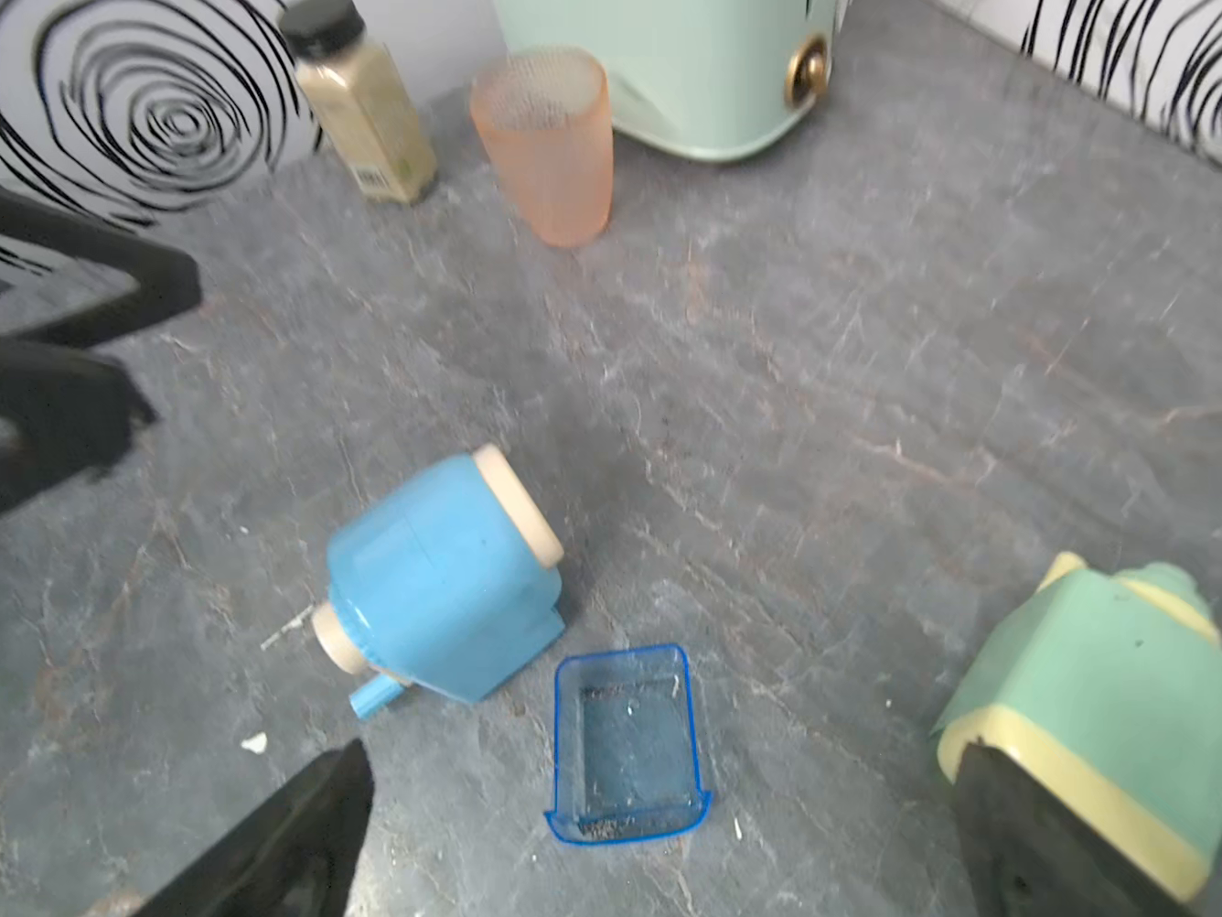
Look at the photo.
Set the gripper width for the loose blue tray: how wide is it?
0.056m

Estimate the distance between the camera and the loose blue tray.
0.240m

